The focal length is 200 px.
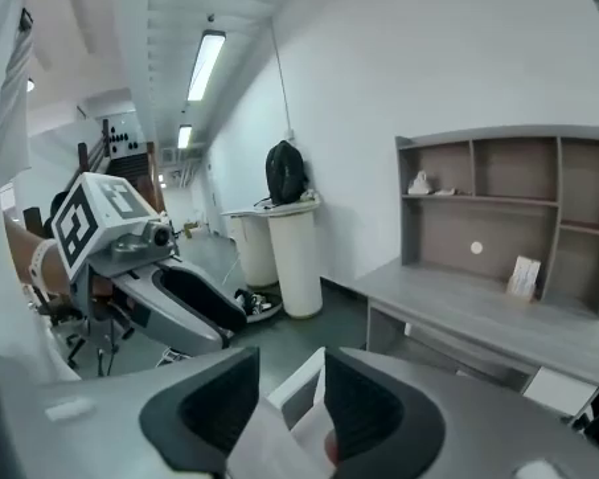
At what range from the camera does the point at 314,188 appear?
60.72 inches

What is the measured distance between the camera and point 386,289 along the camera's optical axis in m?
0.738

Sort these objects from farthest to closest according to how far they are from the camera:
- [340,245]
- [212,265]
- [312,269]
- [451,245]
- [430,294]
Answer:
[212,265] > [340,245] > [312,269] > [451,245] > [430,294]

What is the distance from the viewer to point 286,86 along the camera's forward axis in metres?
1.469

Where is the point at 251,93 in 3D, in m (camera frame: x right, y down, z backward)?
(-0.522, -1.664, -1.964)

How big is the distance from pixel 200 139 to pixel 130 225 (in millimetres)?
5179

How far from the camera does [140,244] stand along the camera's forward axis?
0.148 m

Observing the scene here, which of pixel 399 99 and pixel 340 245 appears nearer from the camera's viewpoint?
pixel 399 99

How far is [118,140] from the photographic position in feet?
13.698

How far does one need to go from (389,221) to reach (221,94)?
3.285 metres

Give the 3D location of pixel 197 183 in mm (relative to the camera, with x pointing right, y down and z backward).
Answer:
(-2928, -1653, -5310)

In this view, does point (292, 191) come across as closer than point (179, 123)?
Yes

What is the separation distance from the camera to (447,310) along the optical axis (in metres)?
0.545

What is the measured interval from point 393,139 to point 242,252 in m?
1.474

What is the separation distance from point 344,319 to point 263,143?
186.2cm

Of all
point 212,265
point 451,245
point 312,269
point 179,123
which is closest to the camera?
point 451,245

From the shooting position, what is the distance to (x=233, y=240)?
4.168m

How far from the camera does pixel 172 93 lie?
2221mm

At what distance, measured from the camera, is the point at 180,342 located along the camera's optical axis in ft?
0.406

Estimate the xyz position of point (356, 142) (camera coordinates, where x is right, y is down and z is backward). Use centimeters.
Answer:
(33.7, -57.5, -110.8)

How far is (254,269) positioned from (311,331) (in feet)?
2.803

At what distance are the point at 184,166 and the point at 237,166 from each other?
3.239m

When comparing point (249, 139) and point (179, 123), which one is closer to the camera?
point (249, 139)
